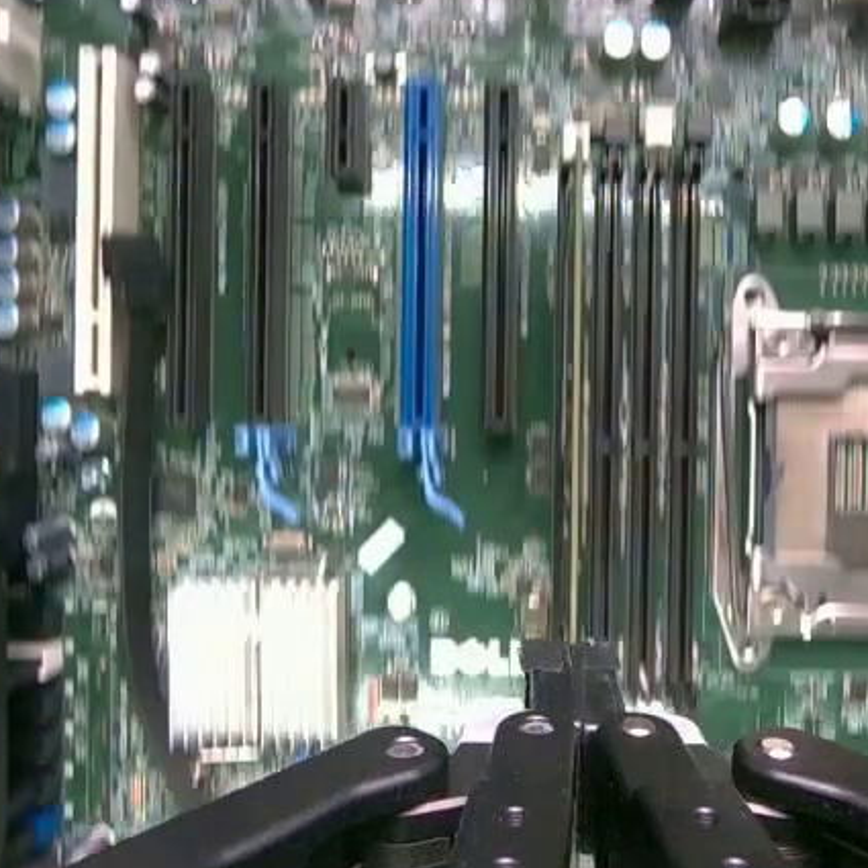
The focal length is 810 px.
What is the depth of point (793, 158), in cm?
21.4
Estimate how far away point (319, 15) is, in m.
0.214
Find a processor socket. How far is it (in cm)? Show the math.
Pixel: (858, 454)
Edges: (854, 313), (854, 638)
Size in pixels = 638 − 313 = 325 px
Physical size ≈ 8.5 cm
Depth = focal length × physical size ÷ size in pixels = 810 × 8.5 ÷ 325 = 21.2 cm
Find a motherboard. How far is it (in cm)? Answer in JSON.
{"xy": [599, 268], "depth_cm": 21.2}
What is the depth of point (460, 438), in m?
0.215
